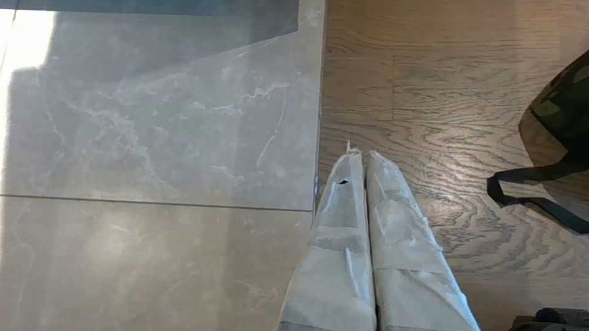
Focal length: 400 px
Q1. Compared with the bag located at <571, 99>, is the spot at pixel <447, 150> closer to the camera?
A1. Nope.

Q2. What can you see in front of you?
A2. I can see my two pale wrapped gripper fingers, grey tiles, a brown wood-look floor, a dark camouflage-patterned item with a strap, and part of a dark object in the bottom right corner.

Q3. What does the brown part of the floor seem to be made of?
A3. Wood or wood-look planks

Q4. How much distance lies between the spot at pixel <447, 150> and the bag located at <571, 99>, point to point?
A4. Looks like 20 cm.

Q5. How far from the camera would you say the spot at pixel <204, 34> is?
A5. 78 cm.

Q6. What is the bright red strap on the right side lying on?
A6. The strap on the right is black, not red, and it lies on the wood-look floor.

